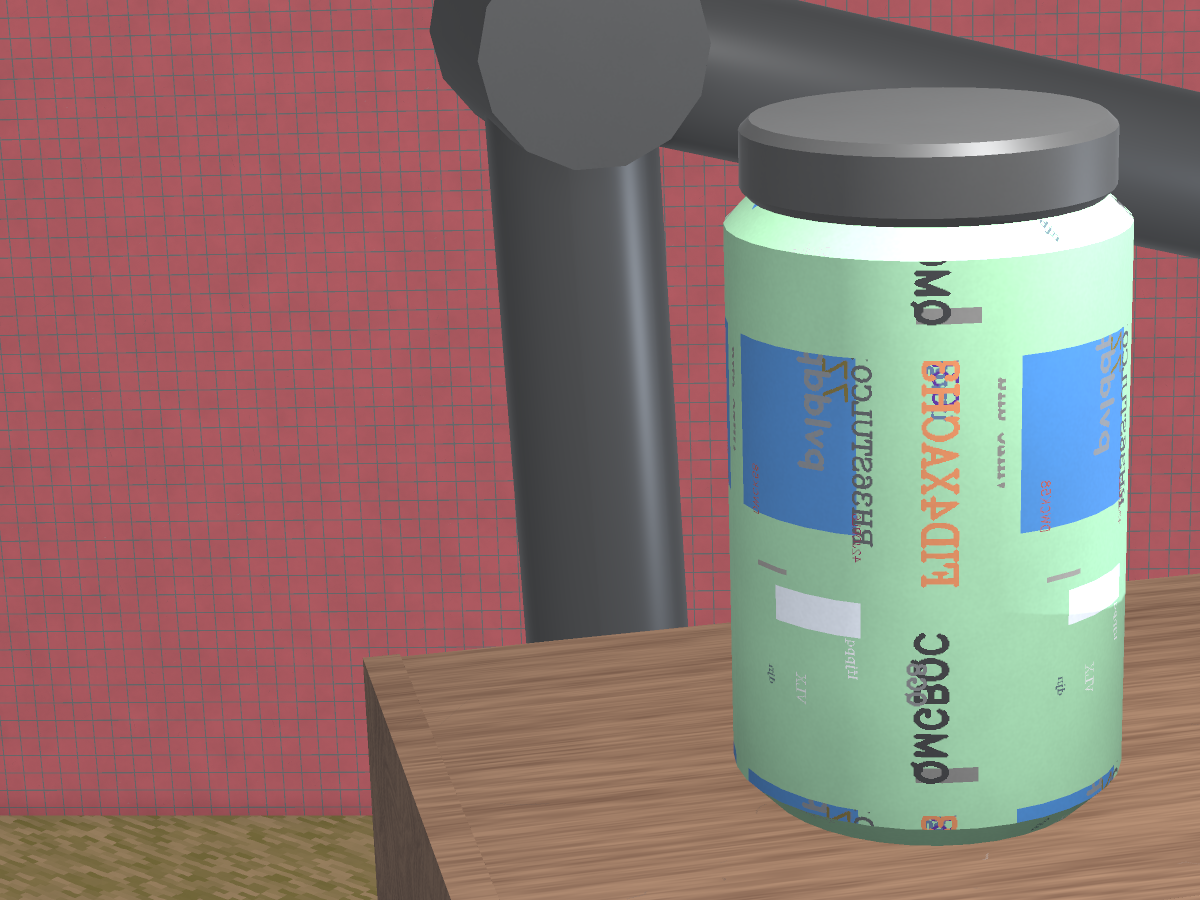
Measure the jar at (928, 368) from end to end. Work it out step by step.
Actual span ≈ 14.8 cm
Endpoints: (928, 87), (928, 845)
Apparent span = 845 - 87 = 758 px
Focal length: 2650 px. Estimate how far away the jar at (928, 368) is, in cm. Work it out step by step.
Distance from the camera = focal length · actual span / apparent span = 2650 · 14.8 / 758 = 51.7 cm
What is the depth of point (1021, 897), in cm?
48.3
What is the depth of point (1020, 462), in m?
0.480
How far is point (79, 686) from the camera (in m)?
4.120
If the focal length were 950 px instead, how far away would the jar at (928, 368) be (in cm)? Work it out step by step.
Distance from the camera = focal length · actual span / apparent span = 950 · 14.8 / 758 = 18.5 cm
